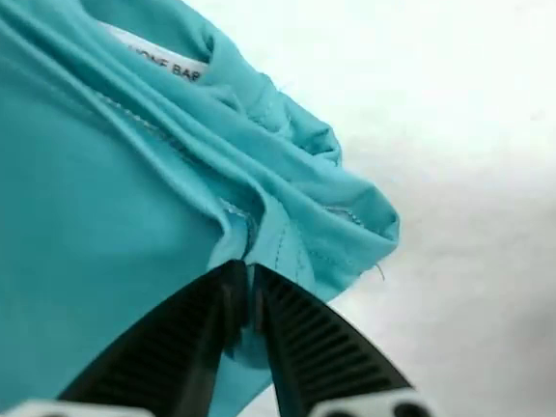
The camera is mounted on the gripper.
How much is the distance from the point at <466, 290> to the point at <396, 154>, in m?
I get 0.064 meters.

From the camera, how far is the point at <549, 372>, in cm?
Depth: 18.9 centimeters.

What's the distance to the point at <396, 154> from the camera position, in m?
That's 0.157 meters.

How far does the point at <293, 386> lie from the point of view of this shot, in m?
I'd say 0.084 meters.

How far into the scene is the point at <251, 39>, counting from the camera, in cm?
Approximately 14.4 centimeters.

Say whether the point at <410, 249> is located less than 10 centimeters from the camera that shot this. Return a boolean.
False

